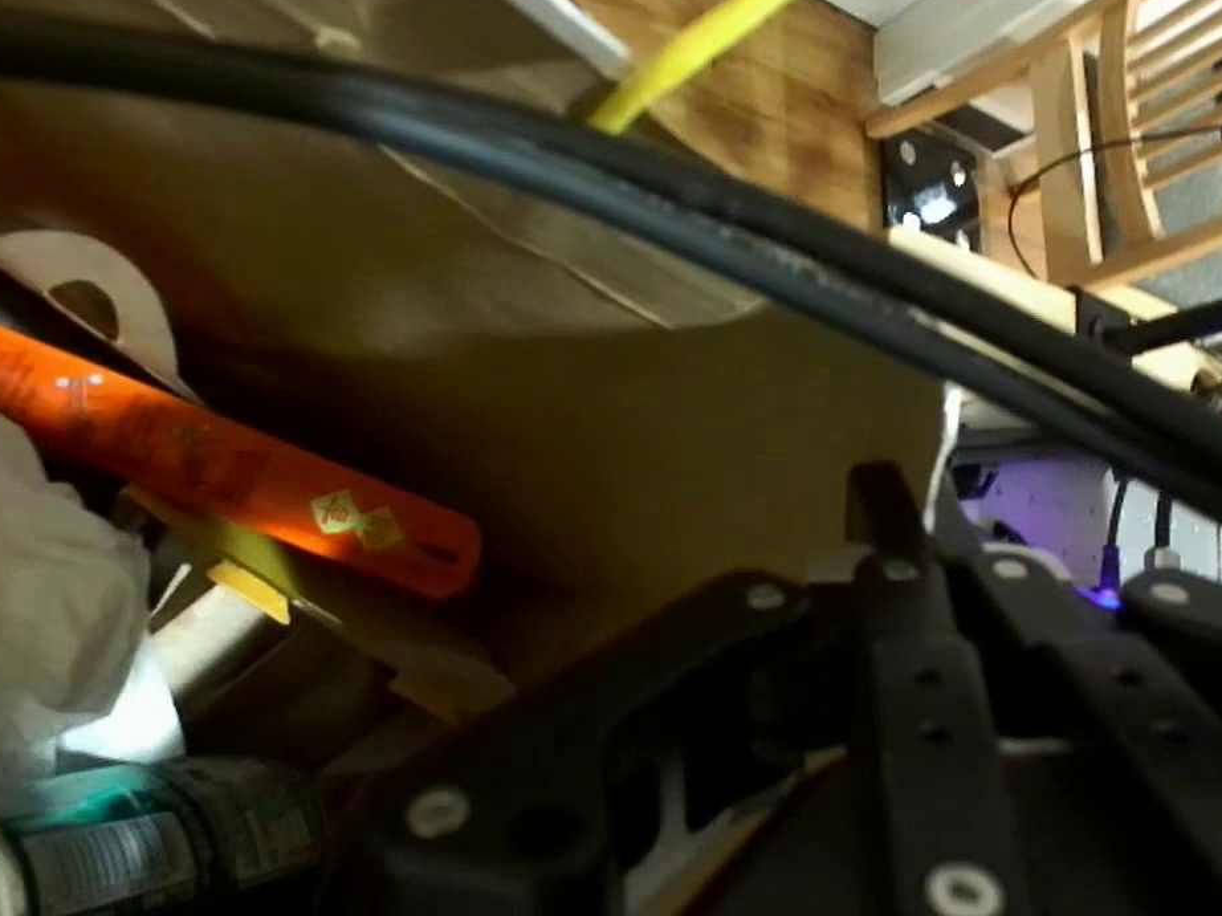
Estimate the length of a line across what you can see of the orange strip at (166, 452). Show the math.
Actual size ≈ 2.4 cm
Edge pixels: (149, 496), (187, 403)
Size in pixels = √((187 − 149)² + (496 − 403)²) = 100 px
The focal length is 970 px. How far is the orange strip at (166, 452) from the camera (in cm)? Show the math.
Depth = focal length × actual size / size in pixels = 970 × 2.4 / 100 = 23.3 cm
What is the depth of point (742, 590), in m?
0.12
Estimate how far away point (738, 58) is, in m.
1.76
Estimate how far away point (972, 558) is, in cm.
13.6
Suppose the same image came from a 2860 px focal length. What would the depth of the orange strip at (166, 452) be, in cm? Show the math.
Depth = focal length × actual size / size in pixels = 2860 × 2.4 / 100 = 68.6 cm
